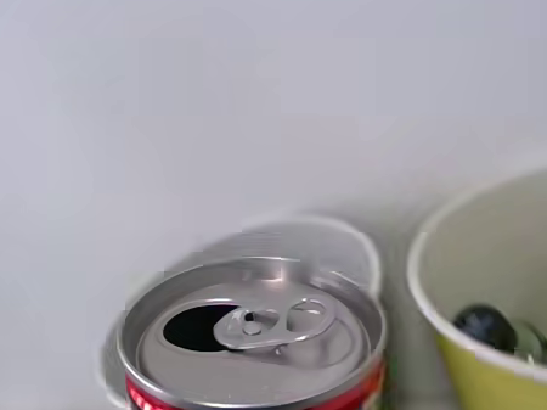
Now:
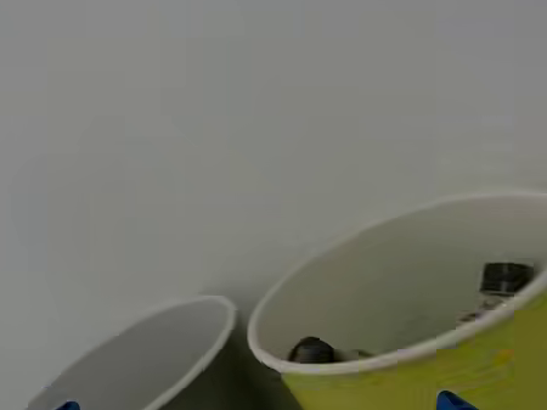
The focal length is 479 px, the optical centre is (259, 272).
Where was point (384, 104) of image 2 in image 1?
out of view
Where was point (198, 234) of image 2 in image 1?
[336, 146]
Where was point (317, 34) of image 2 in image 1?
out of view
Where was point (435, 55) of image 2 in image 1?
out of view
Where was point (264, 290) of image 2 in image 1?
[396, 221]
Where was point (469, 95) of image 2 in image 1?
out of view
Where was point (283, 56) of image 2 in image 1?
out of view
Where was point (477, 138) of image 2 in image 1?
out of view
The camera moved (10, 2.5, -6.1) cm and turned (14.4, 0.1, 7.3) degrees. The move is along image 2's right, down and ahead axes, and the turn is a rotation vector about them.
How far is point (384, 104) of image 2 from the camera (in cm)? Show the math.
In image 1: out of view, so can't triangulate
Depth ≈ 34.6 cm
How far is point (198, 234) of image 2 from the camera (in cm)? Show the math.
In image 1: (336, 146)
Lens distortion: small
Corrected for the turn = (336, 146) rotated by (-14.4, -0.1, -7.3) degrees = (324, 261)
Shift in x = 324 - 198 = 126 px
Pixels from centre = 324 - 259 = 65 px
Depth = (focal length * move right - pixels from centre * move ahead) / shift = (479 * 10 - 65 * (-6.1)) / 126 = (4790 - (-396.5)) / 126 = 5186.5 / 126 = 41.2 cm
